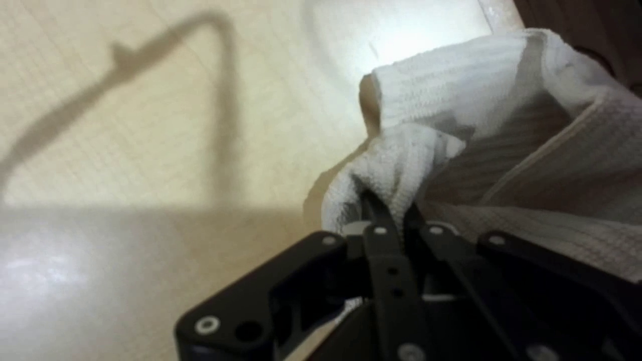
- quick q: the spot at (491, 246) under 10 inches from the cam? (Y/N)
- Y
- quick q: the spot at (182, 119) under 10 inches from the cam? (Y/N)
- Y
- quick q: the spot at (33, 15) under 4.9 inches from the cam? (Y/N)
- N
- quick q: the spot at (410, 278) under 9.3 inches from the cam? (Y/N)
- Y
